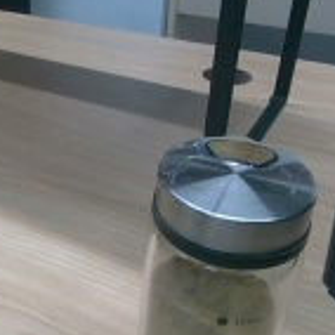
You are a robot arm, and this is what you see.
1. If you measured straight from the jar at (x=225, y=281) to the point at (x=27, y=102) with a ruler, what would you get?
About 41.7 cm.
2. If you measured straight from the point at (x=267, y=71) to the point at (x=81, y=277) with a ruler, what would you get?
About 43.7 cm.
3. If you measured straight from the point at (x=100, y=22) to the point at (x=59, y=50) with a ruler, what would you get?
About 132.4 cm.
